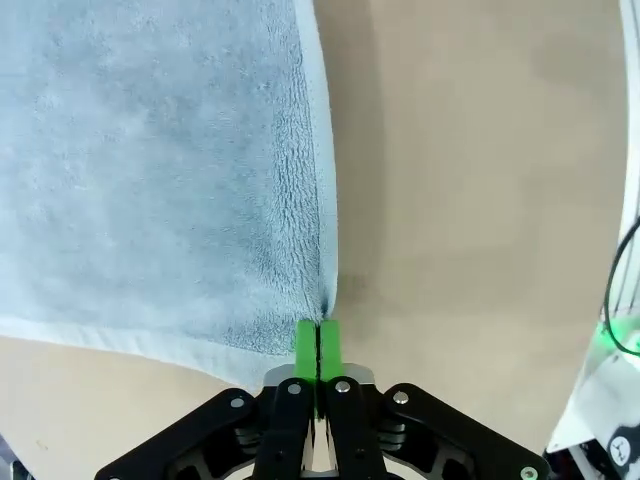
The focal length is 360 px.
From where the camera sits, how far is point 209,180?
0.16 m

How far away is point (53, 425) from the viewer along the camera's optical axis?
251mm

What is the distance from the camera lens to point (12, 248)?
182 millimetres

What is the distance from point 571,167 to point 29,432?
20.43 inches

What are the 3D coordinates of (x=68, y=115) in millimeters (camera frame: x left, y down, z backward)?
(132, -70, -151)

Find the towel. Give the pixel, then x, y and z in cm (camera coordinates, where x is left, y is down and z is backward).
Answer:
[151,170], at (8.1, -3.7, -16.2)

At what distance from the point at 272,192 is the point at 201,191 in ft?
0.11

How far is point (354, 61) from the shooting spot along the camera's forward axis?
141 millimetres

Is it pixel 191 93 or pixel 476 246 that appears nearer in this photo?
pixel 191 93

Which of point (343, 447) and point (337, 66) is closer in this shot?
point (343, 447)

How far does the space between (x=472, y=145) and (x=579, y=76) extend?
0.243ft

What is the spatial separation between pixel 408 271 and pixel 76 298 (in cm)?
19.8

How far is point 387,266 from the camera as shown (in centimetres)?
17.5

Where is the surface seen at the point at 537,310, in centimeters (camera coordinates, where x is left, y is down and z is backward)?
(-12.7, 3.7, -18.1)

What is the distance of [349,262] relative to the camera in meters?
0.17

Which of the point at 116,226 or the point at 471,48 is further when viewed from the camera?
the point at 116,226

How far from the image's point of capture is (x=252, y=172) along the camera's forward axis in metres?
0.16

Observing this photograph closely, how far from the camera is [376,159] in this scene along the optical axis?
0.514ft
